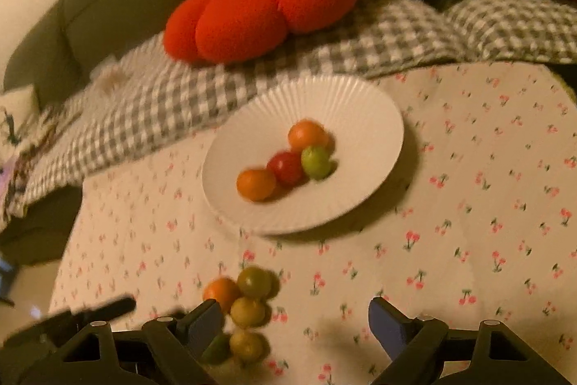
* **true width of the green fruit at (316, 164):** 0.027 meters
